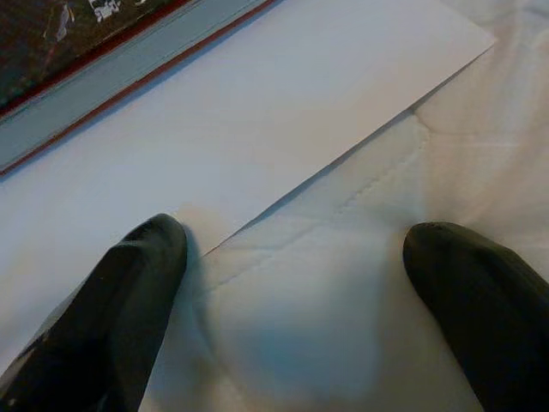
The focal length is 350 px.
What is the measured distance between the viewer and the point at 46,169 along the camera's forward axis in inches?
4.92

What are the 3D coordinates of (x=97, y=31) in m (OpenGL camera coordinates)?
(-0.055, 0.054, -0.107)

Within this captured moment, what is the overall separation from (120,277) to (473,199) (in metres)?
0.095

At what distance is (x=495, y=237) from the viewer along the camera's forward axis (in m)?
0.096

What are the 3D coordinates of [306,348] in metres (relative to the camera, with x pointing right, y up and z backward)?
(0.009, -0.039, -0.093)

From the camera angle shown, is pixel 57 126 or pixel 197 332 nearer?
pixel 197 332

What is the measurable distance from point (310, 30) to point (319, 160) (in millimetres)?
50

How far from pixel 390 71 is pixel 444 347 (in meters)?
0.084

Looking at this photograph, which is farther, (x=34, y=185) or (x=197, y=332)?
(x=34, y=185)

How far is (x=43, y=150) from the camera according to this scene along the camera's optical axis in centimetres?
12.8

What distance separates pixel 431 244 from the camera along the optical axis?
84mm

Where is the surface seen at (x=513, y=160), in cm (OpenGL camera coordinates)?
(6.9, 1.2, -9.8)

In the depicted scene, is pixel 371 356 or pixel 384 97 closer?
pixel 371 356

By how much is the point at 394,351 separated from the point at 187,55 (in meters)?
0.117

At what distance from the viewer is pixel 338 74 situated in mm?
114

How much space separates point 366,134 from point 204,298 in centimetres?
7.1

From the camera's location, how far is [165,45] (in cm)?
11.7

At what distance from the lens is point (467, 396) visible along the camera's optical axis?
8.2 centimetres

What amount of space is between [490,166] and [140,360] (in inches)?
4.14

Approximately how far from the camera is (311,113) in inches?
4.41

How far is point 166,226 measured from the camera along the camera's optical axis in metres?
0.088
